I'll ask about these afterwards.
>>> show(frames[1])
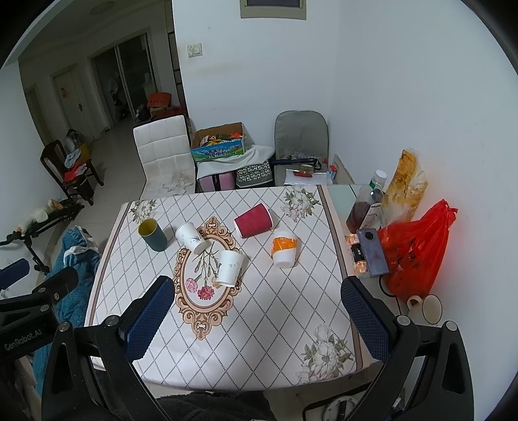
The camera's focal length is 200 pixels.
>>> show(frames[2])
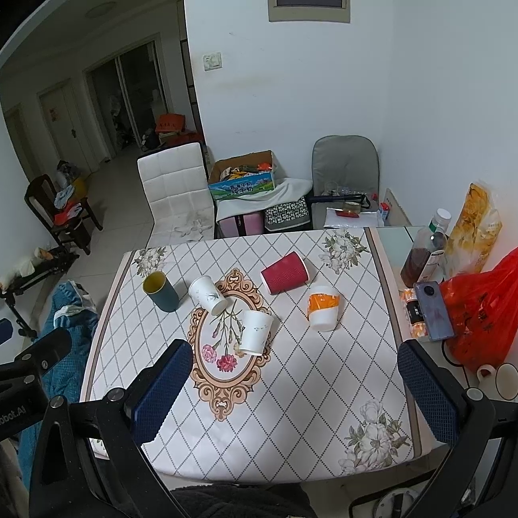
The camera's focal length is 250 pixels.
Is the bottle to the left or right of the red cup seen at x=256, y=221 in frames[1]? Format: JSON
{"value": "right"}
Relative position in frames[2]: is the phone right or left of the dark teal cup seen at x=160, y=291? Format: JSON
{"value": "right"}
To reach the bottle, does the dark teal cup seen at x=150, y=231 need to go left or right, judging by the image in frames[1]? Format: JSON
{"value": "right"}
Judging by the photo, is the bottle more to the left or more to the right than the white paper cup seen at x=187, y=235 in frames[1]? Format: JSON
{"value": "right"}
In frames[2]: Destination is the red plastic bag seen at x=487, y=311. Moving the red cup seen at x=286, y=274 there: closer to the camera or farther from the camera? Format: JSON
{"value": "closer"}
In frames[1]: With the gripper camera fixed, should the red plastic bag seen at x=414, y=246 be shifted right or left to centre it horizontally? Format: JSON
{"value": "left"}
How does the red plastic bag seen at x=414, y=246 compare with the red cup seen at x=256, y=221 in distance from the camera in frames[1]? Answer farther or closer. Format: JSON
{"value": "closer"}
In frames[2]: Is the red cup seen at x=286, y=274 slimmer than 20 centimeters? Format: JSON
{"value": true}
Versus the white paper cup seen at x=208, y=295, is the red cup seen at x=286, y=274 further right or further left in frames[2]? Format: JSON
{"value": "right"}
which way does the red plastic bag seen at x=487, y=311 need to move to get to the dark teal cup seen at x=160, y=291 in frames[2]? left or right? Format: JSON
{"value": "left"}
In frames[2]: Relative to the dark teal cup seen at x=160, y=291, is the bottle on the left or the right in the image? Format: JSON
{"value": "right"}
